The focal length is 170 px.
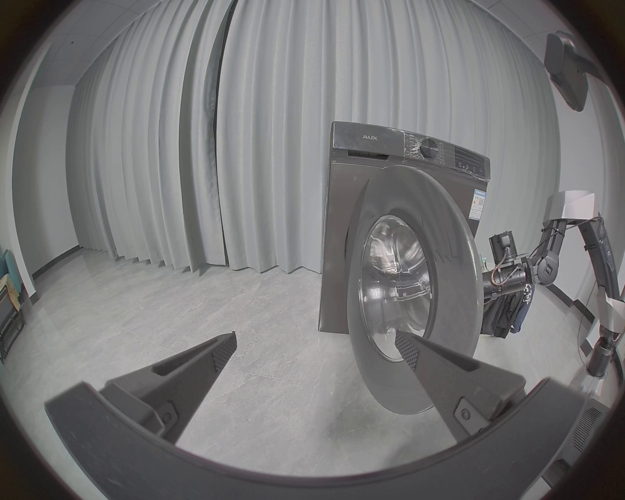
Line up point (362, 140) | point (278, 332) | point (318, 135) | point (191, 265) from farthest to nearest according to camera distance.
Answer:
1. point (191, 265)
2. point (318, 135)
3. point (278, 332)
4. point (362, 140)

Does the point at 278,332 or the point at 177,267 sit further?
the point at 177,267

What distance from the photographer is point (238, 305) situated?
0.884 meters

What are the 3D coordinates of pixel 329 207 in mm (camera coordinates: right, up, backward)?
(53, 128, -509)

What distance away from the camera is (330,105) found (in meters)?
0.789

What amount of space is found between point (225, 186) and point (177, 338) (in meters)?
0.896

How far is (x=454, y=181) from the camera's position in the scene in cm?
42.6

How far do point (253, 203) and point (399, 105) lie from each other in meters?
1.108

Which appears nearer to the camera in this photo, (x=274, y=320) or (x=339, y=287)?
(x=339, y=287)

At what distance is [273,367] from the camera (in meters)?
0.575

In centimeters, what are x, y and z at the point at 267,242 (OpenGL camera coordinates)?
(-31.1, 5.1, -116.0)

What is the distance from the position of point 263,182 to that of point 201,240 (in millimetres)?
632

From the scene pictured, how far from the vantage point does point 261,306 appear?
0.891m

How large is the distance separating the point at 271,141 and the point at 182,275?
1.158 m

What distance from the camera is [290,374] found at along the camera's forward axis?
553mm

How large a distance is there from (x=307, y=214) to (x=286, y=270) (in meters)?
0.430

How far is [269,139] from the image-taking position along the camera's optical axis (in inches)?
36.17

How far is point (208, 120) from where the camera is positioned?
2.585ft

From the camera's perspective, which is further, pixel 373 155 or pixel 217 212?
pixel 217 212

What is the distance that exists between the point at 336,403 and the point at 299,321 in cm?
42.4

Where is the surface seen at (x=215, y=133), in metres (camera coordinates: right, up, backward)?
(-0.616, 0.742, -0.865)

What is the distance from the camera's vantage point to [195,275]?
111.1cm

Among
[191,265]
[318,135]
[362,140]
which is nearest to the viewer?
[362,140]
